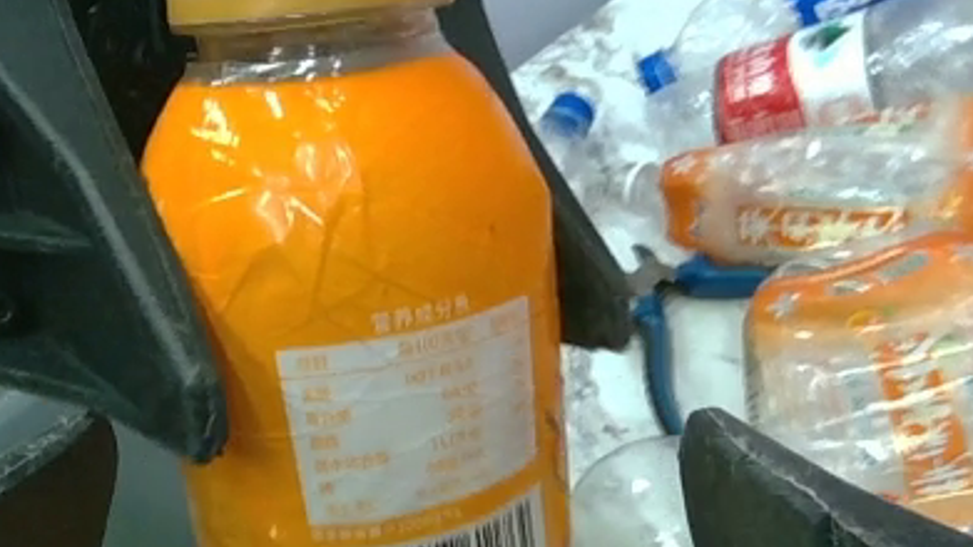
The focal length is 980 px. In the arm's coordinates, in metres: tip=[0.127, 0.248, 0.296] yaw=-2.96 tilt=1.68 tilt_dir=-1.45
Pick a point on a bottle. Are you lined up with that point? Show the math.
Bottle: pixel (352, 195)
Where the gripper would land if it went straight down: (395, 430)
Gap right in the image: about 0.018 m, ignoring height (the point only appears left of the landing spot because of the viewpoint)
Gap up in the image: about 0.001 m
Image right, in the arm's axes = (cos(yaw), sin(yaw)) = (cos(-2.96), sin(-2.96)) = (-0.984, -0.181)
Image up, in the arm's axes = (-sin(yaw), cos(yaw)) = (0.181, -0.984)
Move = gap right * image right + gap up * image up = 0.018 * (-0.984, -0.181) + 0.001 * (0.181, -0.984) = (-0.018, -0.004) m
Goal = tip + move = (0.127, 0.248) + (-0.018, -0.004) = (0.109, 0.244) m
Distance to move = sqrt((-0.018)^2 + (-0.004)^2) = 0.018 m
Lined up (within 0.02 m)? 0.018 < 0.02, so yes
